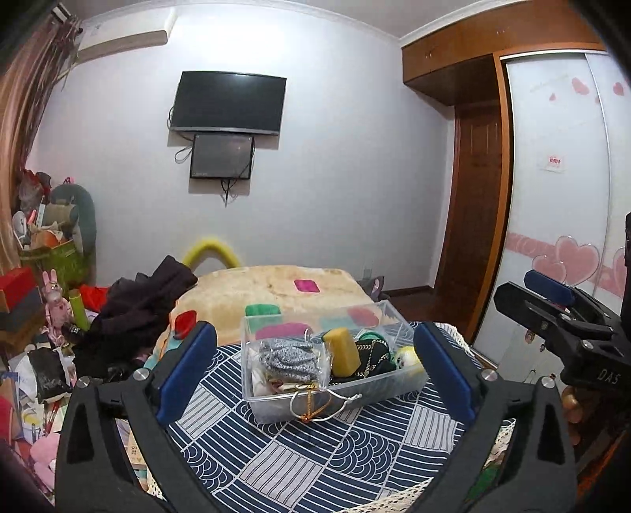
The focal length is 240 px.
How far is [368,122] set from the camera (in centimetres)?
170.6

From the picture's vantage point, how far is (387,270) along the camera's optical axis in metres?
2.182

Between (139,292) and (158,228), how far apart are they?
0.812 m

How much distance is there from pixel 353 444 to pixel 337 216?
169.3cm

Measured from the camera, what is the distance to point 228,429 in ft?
0.776

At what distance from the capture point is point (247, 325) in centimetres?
36.2

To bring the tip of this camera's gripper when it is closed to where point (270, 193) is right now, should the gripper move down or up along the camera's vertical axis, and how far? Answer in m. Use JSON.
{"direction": "up", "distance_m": 0.454}

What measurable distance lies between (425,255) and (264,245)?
5.324 ft

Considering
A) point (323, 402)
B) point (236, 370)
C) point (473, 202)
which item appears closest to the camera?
point (323, 402)

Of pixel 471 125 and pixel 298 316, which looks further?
pixel 471 125

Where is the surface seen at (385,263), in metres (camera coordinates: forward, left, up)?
(2.141, -0.626, -0.079)

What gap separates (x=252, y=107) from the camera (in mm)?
1323

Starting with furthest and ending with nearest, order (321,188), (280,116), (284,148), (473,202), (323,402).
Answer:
(473,202), (321,188), (284,148), (280,116), (323,402)

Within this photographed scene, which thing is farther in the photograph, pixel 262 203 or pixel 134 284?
pixel 262 203

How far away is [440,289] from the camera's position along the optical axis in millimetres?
2285

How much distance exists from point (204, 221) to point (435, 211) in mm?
2093

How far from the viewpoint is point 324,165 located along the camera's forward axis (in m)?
1.684

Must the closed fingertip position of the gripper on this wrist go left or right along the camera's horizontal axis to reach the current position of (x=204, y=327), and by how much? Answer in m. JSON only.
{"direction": "left", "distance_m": 0.053}

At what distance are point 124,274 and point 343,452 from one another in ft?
5.881

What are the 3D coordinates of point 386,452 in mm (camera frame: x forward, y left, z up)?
(214, -87, -243)

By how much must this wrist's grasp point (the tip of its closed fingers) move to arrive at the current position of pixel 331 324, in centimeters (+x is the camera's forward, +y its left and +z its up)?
(28.0, -2.7, -8.7)

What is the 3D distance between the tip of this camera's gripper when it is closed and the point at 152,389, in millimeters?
91

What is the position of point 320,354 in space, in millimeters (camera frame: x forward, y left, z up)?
(296, -6, -129)

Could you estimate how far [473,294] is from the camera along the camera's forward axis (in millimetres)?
1884

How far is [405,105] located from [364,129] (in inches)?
21.27

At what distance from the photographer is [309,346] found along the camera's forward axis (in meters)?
0.288

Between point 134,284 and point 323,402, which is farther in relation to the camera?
point 134,284
